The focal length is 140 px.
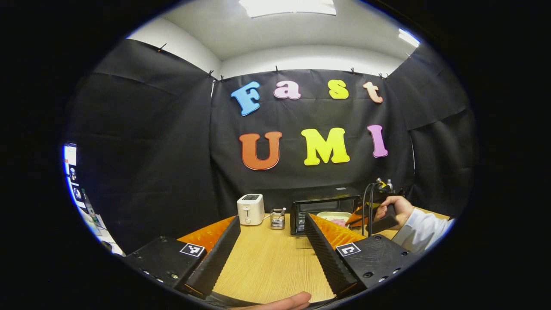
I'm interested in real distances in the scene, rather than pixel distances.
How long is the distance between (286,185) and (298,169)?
0.495ft

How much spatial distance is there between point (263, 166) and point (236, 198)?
1.135 ft

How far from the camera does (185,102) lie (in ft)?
2.415

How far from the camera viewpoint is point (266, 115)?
100.9 cm

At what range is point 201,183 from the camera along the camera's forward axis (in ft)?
2.730

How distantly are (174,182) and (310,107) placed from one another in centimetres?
110.5

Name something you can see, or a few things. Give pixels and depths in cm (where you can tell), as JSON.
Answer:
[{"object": "black electric oven", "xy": [325, 201], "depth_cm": 47.3}, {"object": "monitor", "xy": [71, 172]}, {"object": "white toaster", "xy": [250, 209], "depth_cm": 62.1}, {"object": "small utensil holder", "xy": [277, 219], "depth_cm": 60.2}]

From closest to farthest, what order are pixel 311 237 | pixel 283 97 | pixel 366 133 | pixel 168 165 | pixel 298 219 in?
pixel 311 237 < pixel 298 219 < pixel 168 165 < pixel 366 133 < pixel 283 97

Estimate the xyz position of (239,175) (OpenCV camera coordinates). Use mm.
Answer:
(-244, 137, 959)

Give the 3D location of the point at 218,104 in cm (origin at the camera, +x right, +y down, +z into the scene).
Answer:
(-45.8, -51.1, 100.8)

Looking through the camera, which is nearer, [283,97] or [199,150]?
[199,150]

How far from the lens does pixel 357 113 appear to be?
86.5 centimetres

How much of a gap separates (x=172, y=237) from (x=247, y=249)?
55.5 cm

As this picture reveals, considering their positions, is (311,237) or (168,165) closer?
(311,237)

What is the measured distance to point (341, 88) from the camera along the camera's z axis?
0.926m

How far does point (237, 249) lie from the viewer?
39.3cm

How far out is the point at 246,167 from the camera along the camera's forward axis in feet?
3.166

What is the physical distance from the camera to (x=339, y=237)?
0.085 m
